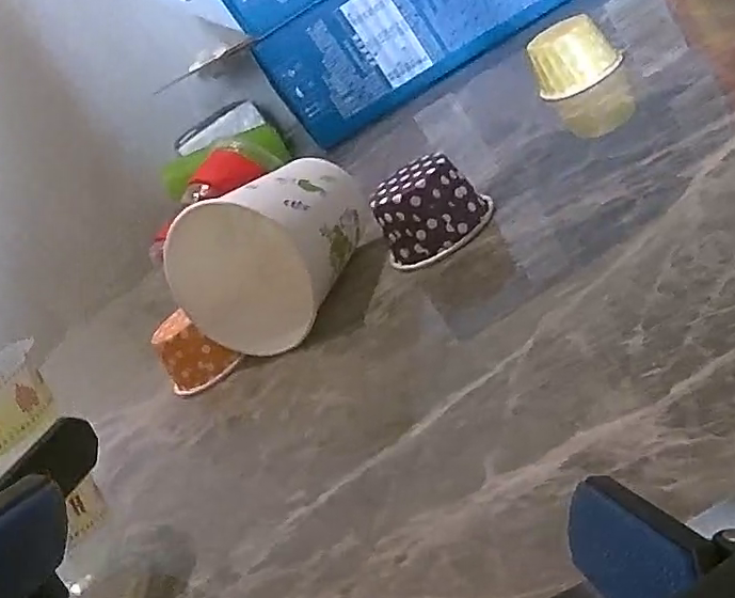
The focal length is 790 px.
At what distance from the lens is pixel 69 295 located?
3.031ft

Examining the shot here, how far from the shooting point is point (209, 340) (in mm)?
345

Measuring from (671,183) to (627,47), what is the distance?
17.7cm

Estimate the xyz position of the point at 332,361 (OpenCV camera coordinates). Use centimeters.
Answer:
(-1.3, 2.3, 29.7)

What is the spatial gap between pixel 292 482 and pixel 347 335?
81 millimetres

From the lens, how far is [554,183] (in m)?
0.31

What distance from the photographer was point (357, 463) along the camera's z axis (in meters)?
0.23

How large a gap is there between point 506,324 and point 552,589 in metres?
0.11

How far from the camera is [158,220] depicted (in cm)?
89.7

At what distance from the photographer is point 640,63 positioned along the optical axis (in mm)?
365

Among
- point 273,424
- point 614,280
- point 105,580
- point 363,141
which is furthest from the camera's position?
point 363,141

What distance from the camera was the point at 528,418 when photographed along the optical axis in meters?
0.20

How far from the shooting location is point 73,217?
889mm

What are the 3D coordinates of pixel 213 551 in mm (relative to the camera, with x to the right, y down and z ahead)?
(-46, 77, 231)

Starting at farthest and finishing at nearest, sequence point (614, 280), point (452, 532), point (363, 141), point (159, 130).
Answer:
point (159, 130), point (363, 141), point (614, 280), point (452, 532)

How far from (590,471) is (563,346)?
0.05m

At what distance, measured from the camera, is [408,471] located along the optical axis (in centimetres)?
20.9

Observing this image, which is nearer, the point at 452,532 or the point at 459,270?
the point at 452,532

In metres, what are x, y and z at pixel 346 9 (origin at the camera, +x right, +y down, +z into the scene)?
(-0.014, -0.219, 0.574)

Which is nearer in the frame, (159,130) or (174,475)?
(174,475)

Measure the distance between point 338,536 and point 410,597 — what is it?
0.128 feet

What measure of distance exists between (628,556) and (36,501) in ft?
0.30

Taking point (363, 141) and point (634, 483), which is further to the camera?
point (363, 141)
